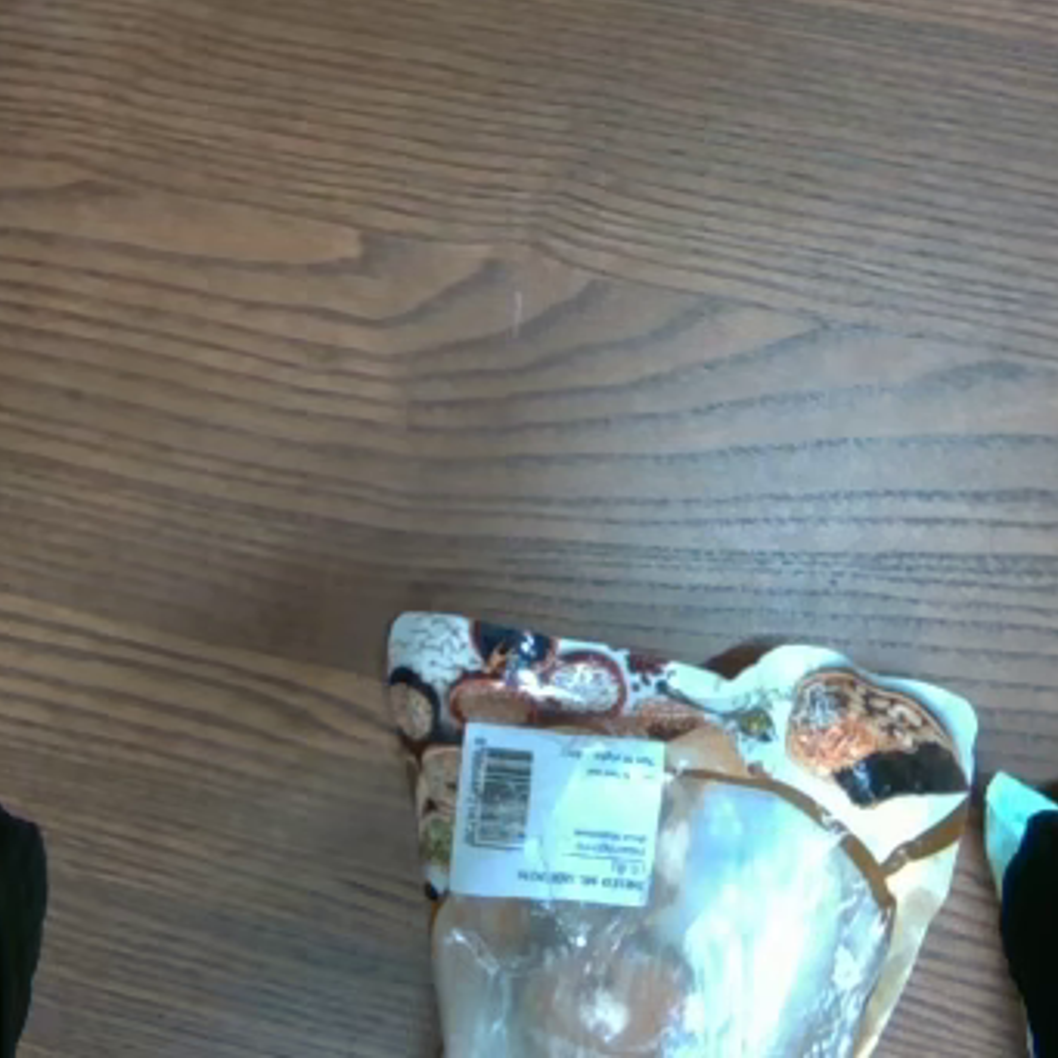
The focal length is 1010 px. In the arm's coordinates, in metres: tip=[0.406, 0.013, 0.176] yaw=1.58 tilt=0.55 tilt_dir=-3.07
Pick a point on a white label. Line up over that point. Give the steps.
White label: pixel (556, 792)
Where the gripper would land: (531, 696)
Offset right in the image ≈ 0.007 m
Offset up in the image ≈ -0.022 m
Image right, in the arm's axes = (cos(yaw), sin(yaw)) = (cos(1.58), sin(1.58)) = (-0.009, 1.000)
Image up, in the arm's axes = (-sin(yaw), cos(yaw)) = (-1.000, -0.009)
Move = offset right × image right + offset up × image up = 0.007 × (-0.009, 1.000) + (-0.022) × (-1.000, -0.009) = (0.022, 0.007) m
Goal = tip + move = (0.406, 0.013) + (0.022, 0.007) = (0.428, 0.020) m
Length of the move = √(0.022² + 0.007²) = 0.023 m
Lined up before moving (within 0.02 m)? 0.023 ≥ 0.02, so no
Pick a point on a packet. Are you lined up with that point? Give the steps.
Packet: pixel (687, 823)
Where the gripper would land: (531, 696)
Offset right in the image ≈ 0.039 m
Offset up in the image ≈ -0.031 m
Image right, in the arm's axes = (cos(yaw), sin(yaw)) = (cos(1.58), sin(1.58)) = (-0.009, 1.000)
Image up, in the arm's axes = (-sin(yaw), cos(yaw)) = (-1.000, -0.009)
Move = offset right × image right + offset up × image up = 0.039 × (-0.009, 1.000) + (-0.031) × (-1.000, -0.009) = (0.031, 0.039) m
Goal = tip + move = (0.406, 0.013) + (0.031, 0.039) = (0.437, 0.052) m
Length of the move = √(0.031² + 0.039²) = 0.050 m
Lined up (within 0.02 m)? 0.050 ≥ 0.02, so no
